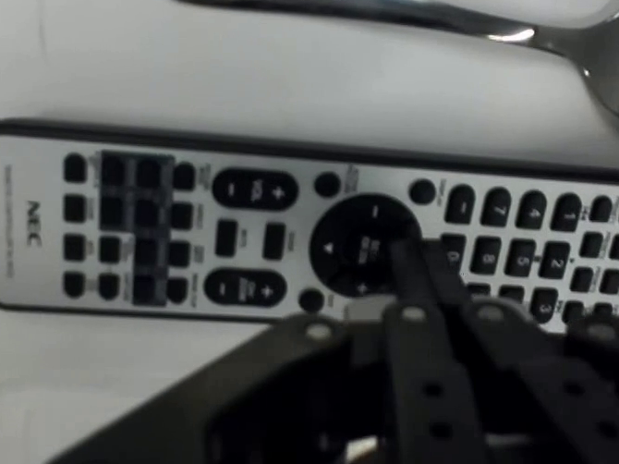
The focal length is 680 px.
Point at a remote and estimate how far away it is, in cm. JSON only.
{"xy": [136, 223], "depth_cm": 17.3}
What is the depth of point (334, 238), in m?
0.180
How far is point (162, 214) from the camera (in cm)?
17.3
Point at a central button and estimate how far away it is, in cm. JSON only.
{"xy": [366, 220], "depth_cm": 17.9}
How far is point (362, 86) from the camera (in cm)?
18.6
